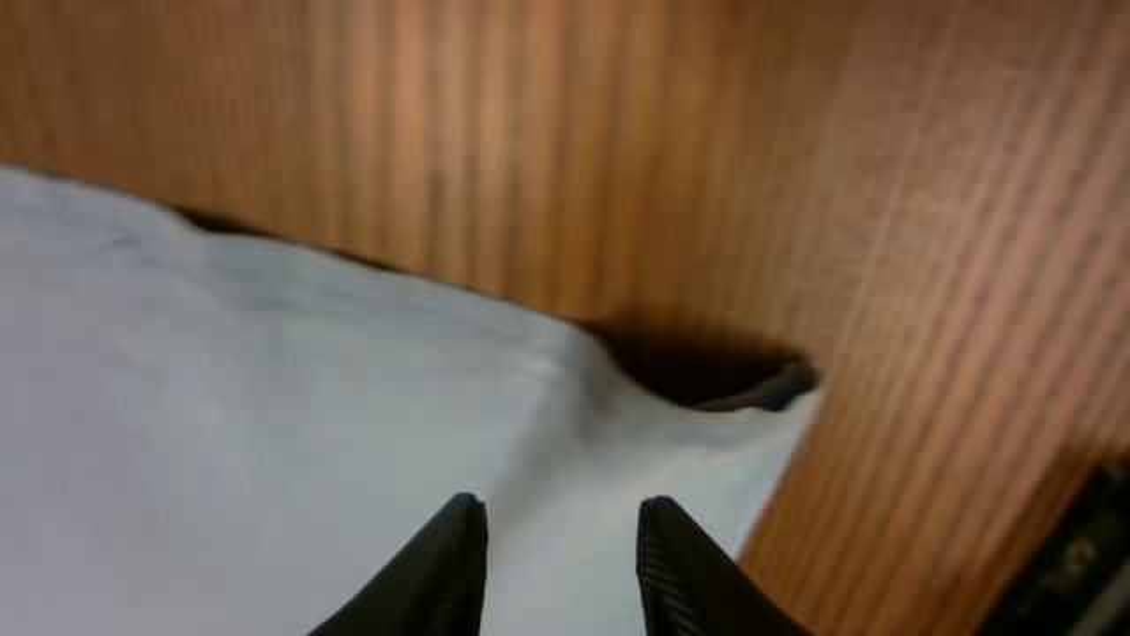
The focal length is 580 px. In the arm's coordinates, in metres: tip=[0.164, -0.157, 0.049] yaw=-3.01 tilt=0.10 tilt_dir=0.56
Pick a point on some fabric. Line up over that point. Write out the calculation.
Fabric: at (265, 394)
Spot straight below the gripper: (581, 349)
Offset right in the picture ≈ -0.092 m
Offset up in the picture ≈ -0.021 m
Picture right, in the arm's axes = (cos(yaw), sin(yaw)) = (cos(-3.01), sin(-3.01)) = (-0.991, -0.131)
Picture up, in the arm's axes = (-sin(yaw), cos(yaw)) = (0.131, -0.991)
Move = offset right · picture right + offset up · picture up = -0.092 · (-0.991, -0.131) + (-0.021) · (0.131, -0.991) = (0.088, 0.033) m
New position = tip + move = (0.164, -0.157) + (0.088, 0.033) = (0.252, -0.124) m
Length of the move = √(0.088² + 0.033²) = 0.094 m
Already lined up (within 0.02 m)? 0.094 ≥ 0.02, so no
